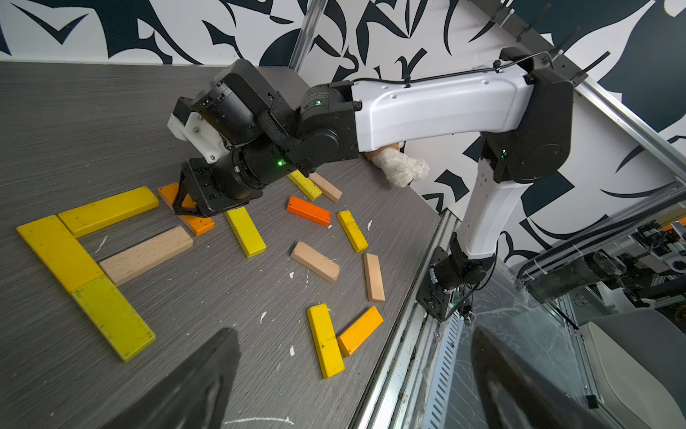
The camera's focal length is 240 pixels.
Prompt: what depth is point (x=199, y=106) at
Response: 229mm

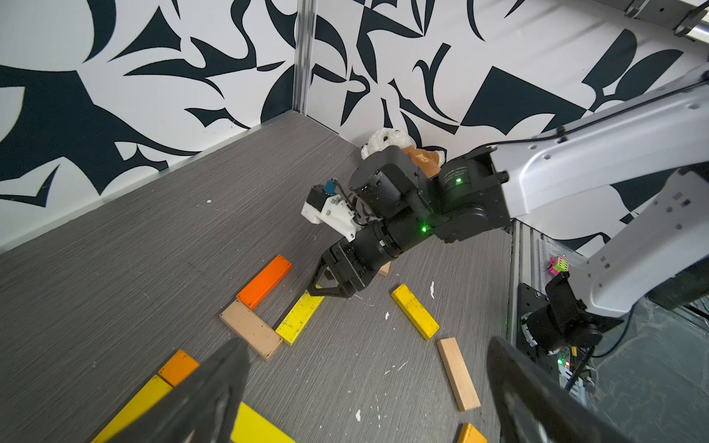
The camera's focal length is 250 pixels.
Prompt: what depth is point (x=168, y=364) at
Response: 298mm

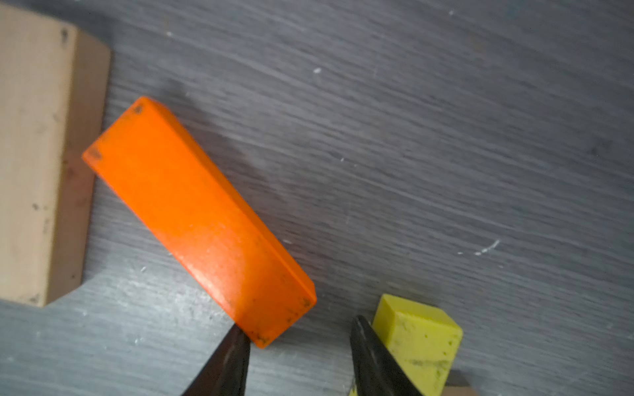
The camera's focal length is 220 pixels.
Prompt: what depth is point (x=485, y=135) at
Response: 91mm

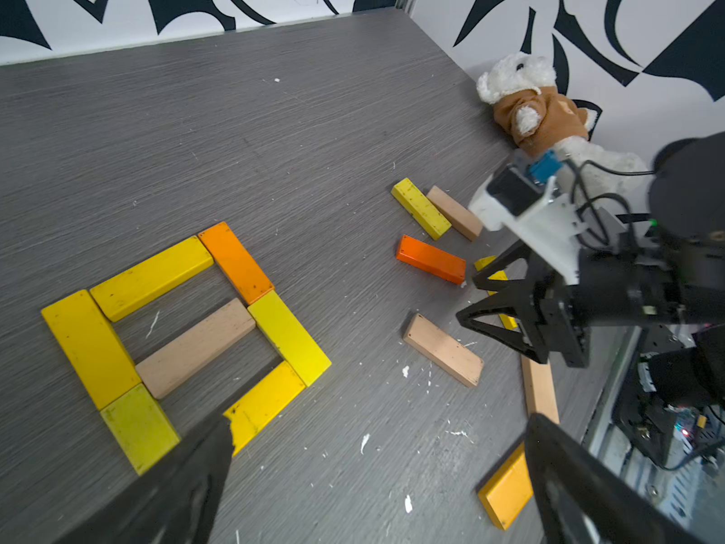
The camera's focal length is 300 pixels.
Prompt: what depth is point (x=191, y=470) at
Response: 80mm

